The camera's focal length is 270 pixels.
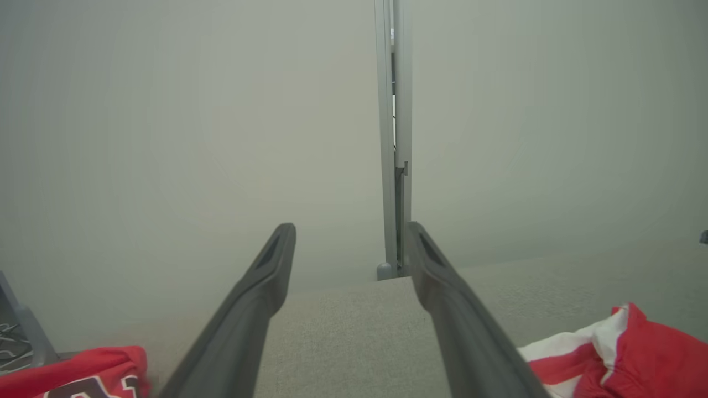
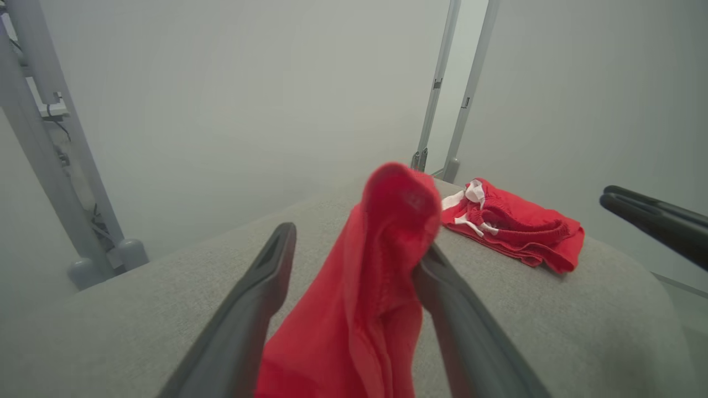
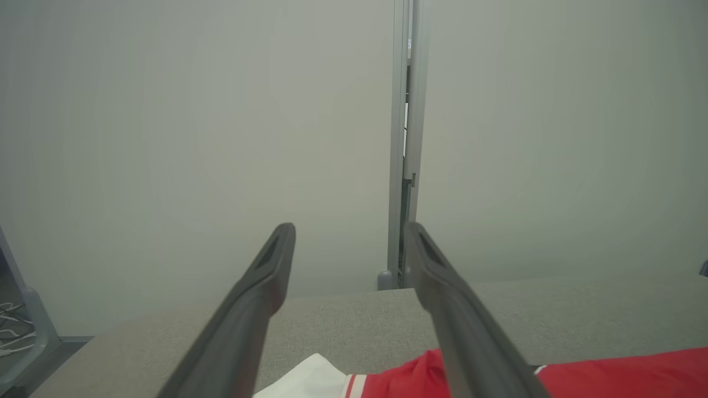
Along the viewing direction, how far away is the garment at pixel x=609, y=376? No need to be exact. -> The camera is 10 inches from the garment at pixel x=609, y=376.
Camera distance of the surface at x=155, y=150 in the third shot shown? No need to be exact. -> Looks like 24 inches.
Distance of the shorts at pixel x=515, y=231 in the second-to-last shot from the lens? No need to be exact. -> Close to 13 inches.
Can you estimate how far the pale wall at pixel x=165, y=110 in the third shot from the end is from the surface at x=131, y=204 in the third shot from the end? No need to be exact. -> About 9 inches, straight-line.
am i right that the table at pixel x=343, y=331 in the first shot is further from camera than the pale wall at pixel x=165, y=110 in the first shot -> nope
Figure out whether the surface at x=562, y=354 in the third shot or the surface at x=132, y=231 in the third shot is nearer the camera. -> The surface at x=562, y=354 in the third shot is closer to the camera.
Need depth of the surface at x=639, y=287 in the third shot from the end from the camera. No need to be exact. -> About 14 inches from the camera.
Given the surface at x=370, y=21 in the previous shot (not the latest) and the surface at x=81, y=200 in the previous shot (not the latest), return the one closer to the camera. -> The surface at x=81, y=200 in the previous shot (not the latest), it seems.
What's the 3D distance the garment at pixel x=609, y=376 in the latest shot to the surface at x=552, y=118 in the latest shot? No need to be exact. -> Around 23 inches.
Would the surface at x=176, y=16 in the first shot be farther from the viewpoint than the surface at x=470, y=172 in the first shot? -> nope
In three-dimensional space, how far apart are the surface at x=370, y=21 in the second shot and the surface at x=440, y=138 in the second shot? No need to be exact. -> 21 inches or so.
